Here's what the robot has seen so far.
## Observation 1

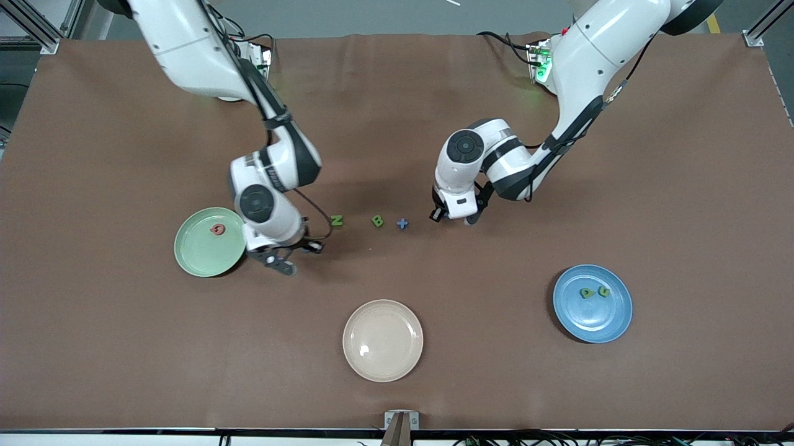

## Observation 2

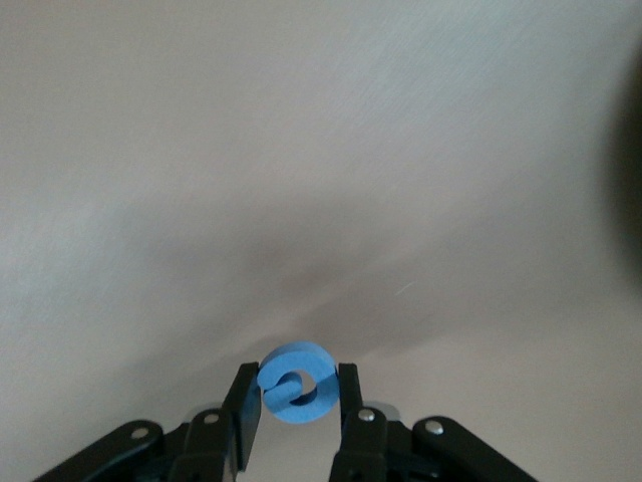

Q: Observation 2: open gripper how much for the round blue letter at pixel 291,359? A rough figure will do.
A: 31 millimetres.
